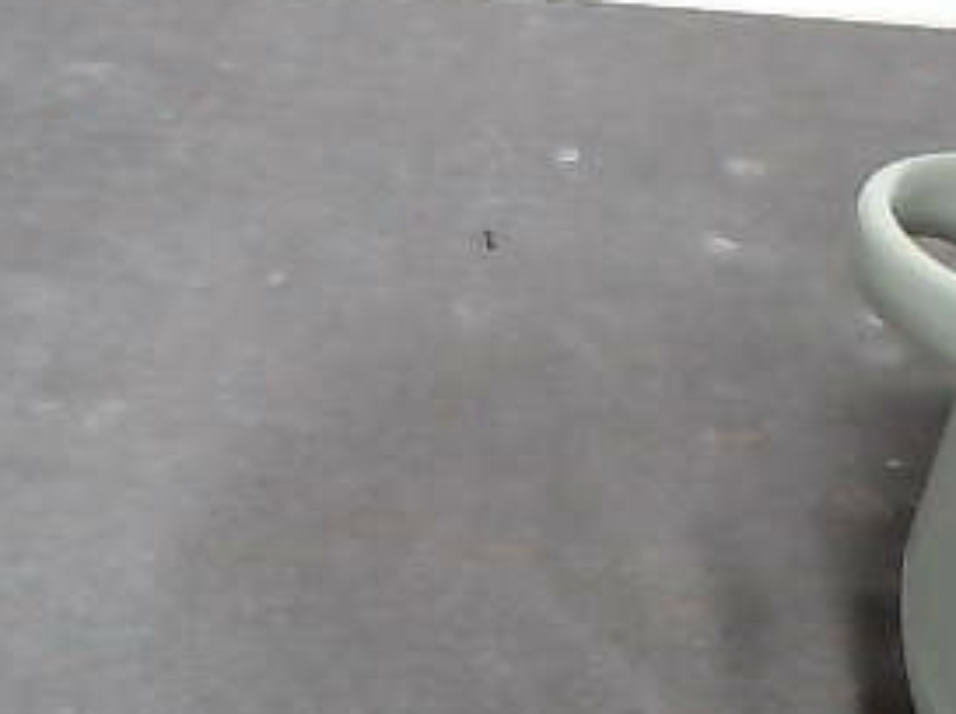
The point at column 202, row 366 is 0.0 cm above the table.
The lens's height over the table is 21.3 cm.
